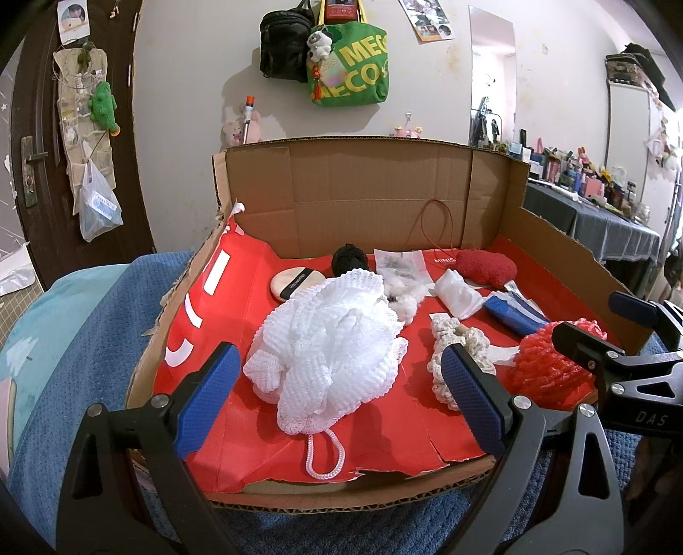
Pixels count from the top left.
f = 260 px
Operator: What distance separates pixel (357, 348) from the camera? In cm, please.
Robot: 11.1 cm.
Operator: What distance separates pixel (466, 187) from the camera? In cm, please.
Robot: 28.1 cm.
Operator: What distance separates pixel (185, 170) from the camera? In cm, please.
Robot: 107.9 cm.
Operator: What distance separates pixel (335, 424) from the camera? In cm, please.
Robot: 13.3 cm.
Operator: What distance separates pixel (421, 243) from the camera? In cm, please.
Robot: 31.2 cm.
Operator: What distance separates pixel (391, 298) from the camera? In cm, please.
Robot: 21.7 cm.
